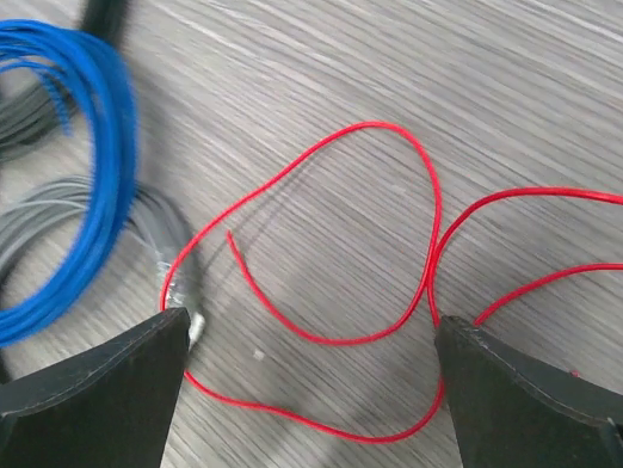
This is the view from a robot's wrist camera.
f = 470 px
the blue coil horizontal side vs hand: Left.
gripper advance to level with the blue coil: 0.09 meters.
